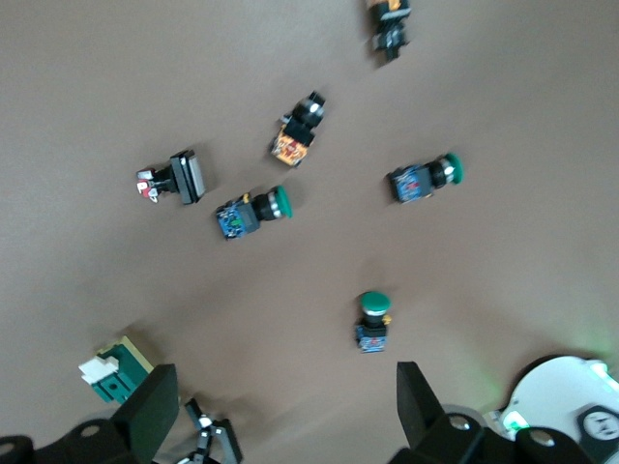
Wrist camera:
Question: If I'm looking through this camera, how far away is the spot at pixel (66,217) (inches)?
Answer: 15.5 in

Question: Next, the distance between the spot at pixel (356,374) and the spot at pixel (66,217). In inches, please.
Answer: 16.5 in

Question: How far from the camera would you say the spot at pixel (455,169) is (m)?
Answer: 0.421 m

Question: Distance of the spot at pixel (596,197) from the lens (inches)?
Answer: 19.9 in

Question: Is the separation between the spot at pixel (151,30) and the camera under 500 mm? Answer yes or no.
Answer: yes

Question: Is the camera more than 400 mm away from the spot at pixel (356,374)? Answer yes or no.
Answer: yes

